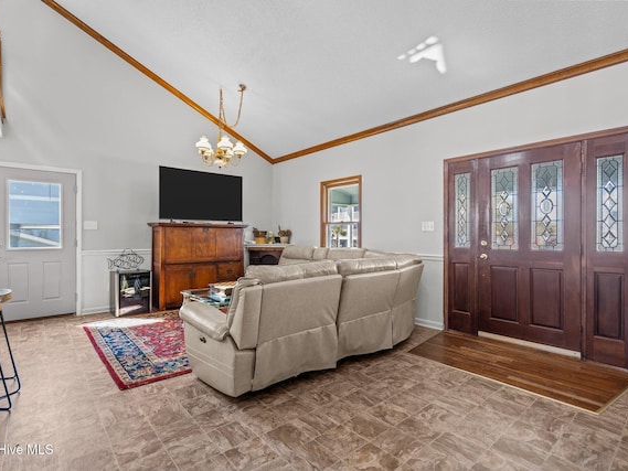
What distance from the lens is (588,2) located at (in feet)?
9.36

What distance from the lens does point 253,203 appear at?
6.93 meters

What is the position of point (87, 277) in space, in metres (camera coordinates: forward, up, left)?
(5.04, -0.61, 3.29)

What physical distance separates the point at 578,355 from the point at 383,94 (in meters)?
3.55

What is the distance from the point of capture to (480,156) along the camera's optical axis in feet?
13.5

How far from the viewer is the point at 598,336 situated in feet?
10.9

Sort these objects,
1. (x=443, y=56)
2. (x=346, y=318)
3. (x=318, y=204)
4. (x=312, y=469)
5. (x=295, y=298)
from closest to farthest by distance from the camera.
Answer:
(x=312, y=469) < (x=295, y=298) < (x=346, y=318) < (x=443, y=56) < (x=318, y=204)

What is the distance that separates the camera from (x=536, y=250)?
3726 mm

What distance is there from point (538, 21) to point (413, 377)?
127 inches

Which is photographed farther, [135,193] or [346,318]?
[135,193]

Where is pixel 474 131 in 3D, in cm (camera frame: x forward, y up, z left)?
(420, 122, -188)

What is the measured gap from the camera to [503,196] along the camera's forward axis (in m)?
3.98

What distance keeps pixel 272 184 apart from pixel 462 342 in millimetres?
4725

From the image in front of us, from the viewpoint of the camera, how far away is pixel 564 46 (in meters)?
3.25

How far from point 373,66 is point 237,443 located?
395 cm

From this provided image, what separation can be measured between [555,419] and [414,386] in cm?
90

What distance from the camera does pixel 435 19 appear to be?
3313 mm

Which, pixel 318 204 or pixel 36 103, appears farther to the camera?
pixel 318 204

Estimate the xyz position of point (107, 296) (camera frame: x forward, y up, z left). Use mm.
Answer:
(5238, -914, 3117)

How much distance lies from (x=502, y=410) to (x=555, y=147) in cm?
262

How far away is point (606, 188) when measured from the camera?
329 cm

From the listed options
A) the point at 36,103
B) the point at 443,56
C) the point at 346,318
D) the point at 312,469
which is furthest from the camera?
the point at 36,103

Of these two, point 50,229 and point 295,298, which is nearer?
point 295,298
